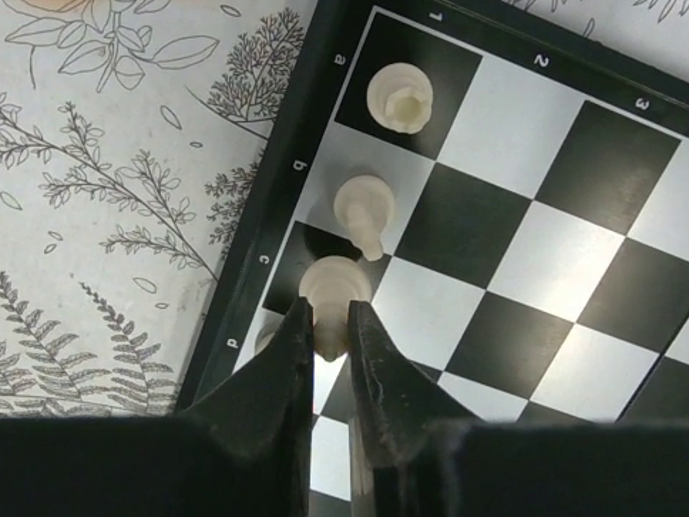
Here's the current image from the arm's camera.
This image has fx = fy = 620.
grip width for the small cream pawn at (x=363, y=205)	1.7 cm.
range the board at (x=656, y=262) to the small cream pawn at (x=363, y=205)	9.4 cm.
